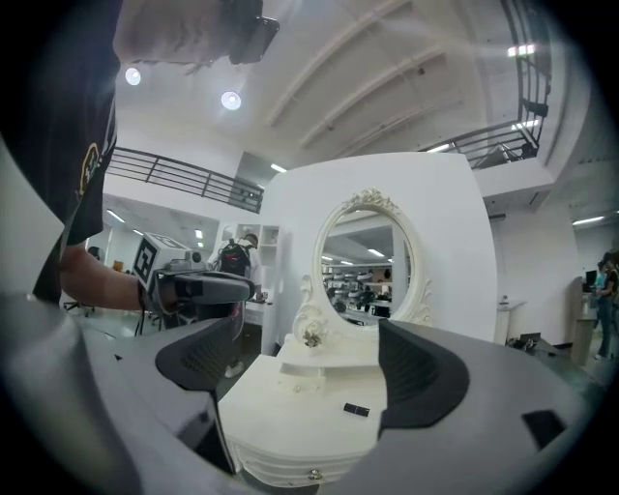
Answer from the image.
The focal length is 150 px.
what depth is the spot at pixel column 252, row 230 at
209.0 cm.
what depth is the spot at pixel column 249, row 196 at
382.4 cm.
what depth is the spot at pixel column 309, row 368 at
43.3 cm.
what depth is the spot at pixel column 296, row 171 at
265.5 cm.
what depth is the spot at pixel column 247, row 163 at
408.2 cm.
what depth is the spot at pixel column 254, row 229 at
209.4 cm.
